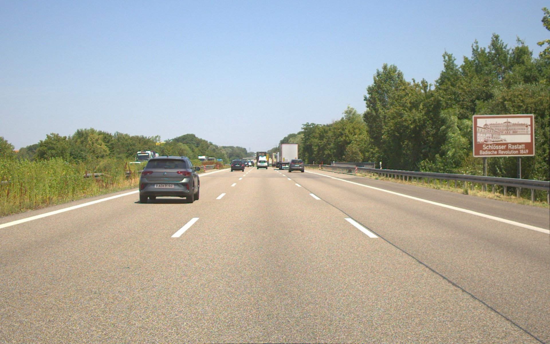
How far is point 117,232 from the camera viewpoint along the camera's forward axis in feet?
64.3

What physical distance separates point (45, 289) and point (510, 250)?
8.18 m

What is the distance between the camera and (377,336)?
330 inches

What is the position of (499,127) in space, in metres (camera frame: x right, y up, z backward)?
(11.06, 1.97, -47.92)

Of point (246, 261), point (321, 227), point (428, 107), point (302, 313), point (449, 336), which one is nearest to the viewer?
point (449, 336)

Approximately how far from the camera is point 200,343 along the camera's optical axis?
794cm

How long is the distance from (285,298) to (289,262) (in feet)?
11.5

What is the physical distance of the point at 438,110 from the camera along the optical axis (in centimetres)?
7398

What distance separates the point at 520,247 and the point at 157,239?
6431 millimetres

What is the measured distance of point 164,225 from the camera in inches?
848

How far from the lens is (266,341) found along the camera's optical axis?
809cm

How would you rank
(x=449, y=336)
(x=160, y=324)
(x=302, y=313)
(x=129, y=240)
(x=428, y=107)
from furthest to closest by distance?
(x=428, y=107) → (x=129, y=240) → (x=302, y=313) → (x=160, y=324) → (x=449, y=336)

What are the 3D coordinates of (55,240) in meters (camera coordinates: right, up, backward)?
(-3.95, -1.29, -17.83)

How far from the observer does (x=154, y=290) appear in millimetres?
11145

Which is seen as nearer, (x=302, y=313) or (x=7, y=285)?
(x=302, y=313)

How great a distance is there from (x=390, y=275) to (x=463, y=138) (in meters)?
52.4

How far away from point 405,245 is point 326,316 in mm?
7857

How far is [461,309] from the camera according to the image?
9.92 m

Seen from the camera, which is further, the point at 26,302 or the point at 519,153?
the point at 519,153

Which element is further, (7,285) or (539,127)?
(539,127)

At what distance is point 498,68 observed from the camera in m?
74.7

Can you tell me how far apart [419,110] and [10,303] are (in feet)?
220

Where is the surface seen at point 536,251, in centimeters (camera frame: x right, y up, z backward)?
(431, -135, -1608)
